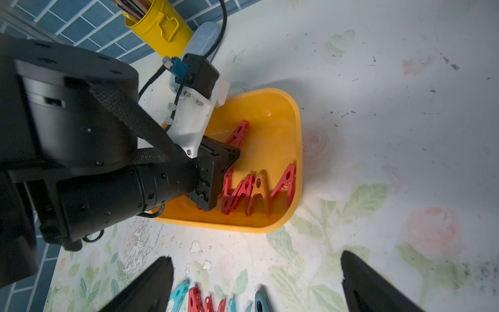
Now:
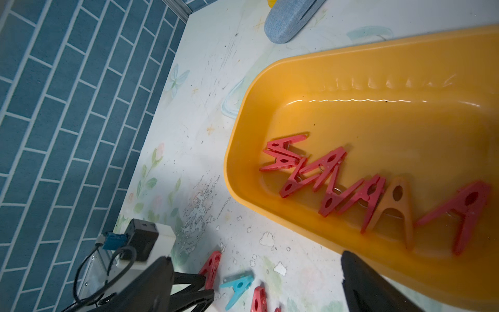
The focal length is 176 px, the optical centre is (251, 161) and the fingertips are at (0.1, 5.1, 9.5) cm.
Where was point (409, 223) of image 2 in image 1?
[265, 200]
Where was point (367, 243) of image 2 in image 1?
[251, 219]
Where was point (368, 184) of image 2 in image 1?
[244, 182]
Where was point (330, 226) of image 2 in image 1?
[231, 217]
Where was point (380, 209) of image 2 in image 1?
[252, 196]
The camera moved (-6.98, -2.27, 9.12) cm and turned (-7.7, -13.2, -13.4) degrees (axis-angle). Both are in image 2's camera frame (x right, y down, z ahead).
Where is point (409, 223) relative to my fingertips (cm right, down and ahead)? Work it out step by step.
Match in image 1: (265, 200)
Lens distortion: small
With the camera's turn undone = (265, 200) rotated by (7.7, 13.2, 13.4) degrees = (299, 184)
Parallax in x = 299 − 409 = -110 px
Pixels from centre = 299 − 251 = 48 px
Depth = (focal length × move right − pixels from centre × move ahead) ÷ parallax = (176 × (-6.98) − 48 × 9.12) ÷ (-110) = (-1228.48 − 437.76) ÷ (-110) = -1666.24 ÷ (-110) = 15.1 cm
Right of the camera ≈ 13.6 cm
Down from the camera ≈ 5.1 cm
Offset = (right, down, depth) − fingertips = (13.6, 5.1, 15.1) − (0.1, 5.1, 9.5) = (13.5, 0.0, 5.6) cm
Between the fingers? no
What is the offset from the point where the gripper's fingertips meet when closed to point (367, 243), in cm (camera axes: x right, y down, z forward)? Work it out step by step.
Match in image 1: (251, 219)
Lens distortion: small
With the camera's turn undone = (251, 219) rotated by (7.7, 13.2, 13.4) degrees = (281, 198)
Parallax in x = 281 − 367 = -86 px
Pixels from centre = 281 − 251 = 30 px
Depth = (focal length × move right − pixels from centre × move ahead) ÷ parallax = (176 × (-6.98) − 30 × 9.12) ÷ (-86) = (-1228.48 − 273.6) ÷ (-86) = -1502.08 ÷ (-86) = 17.5 cm
Right of the camera ≈ 11.6 cm
Down from the camera ≈ 7.6 cm
Offset = (right, down, depth) − fingertips = (11.6, 7.6, 17.5) − (0.1, 5.1, 9.5) = (11.5, 2.5, 8.0) cm
Between the fingers? no
